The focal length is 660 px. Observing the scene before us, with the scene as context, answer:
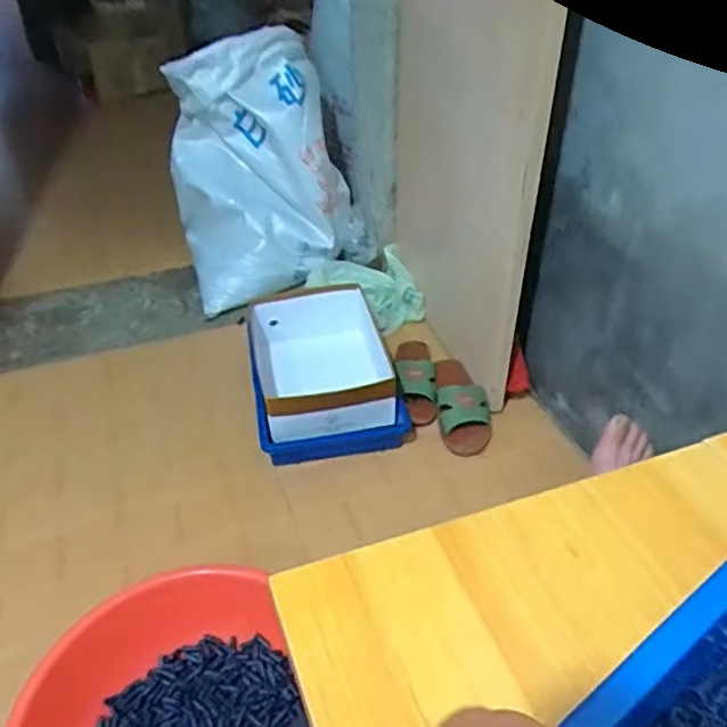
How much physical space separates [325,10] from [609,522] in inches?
52.16

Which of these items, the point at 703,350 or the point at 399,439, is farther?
the point at 399,439

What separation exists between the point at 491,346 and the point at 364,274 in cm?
46.7

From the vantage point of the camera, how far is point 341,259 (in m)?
1.46

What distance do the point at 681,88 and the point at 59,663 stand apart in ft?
3.01

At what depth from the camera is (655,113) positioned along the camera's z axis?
762mm

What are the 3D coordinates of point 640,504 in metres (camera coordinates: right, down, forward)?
(0.165, 0.084, 0.391)

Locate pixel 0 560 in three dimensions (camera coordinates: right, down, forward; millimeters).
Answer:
(-507, 274, 915)

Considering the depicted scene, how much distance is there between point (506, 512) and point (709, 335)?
527 millimetres

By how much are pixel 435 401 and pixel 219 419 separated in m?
0.38

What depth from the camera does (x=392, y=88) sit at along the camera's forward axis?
1246mm

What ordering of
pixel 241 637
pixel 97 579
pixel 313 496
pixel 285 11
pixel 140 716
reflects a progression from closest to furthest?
pixel 140 716 < pixel 241 637 < pixel 97 579 < pixel 313 496 < pixel 285 11

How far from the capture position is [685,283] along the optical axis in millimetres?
799

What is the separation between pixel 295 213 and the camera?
4.504 ft

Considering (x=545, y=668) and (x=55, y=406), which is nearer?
(x=545, y=668)

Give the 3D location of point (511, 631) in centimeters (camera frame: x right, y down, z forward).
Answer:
(7.3, 13.3, 32.6)

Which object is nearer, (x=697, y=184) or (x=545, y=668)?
(x=545, y=668)

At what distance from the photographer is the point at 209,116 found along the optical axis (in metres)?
1.29

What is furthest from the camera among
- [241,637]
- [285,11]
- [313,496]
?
[285,11]

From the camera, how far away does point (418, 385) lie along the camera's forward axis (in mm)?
1121

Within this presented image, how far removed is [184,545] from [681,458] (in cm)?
72.9

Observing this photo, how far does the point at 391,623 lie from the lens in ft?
1.07

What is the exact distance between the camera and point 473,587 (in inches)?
13.52
